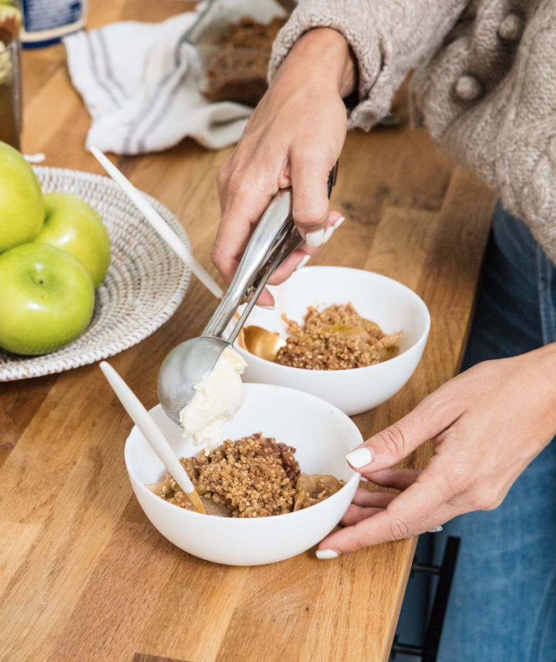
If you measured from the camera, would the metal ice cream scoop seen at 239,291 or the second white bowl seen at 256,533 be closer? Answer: second white bowl
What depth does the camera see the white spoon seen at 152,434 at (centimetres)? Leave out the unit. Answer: 60.8
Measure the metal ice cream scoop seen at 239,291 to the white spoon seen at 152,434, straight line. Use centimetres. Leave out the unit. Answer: 14.0
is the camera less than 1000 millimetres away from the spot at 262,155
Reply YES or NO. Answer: YES
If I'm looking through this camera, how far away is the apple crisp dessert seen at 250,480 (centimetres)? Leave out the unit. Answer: 67.3
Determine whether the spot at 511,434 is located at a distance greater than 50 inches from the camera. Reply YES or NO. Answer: NO
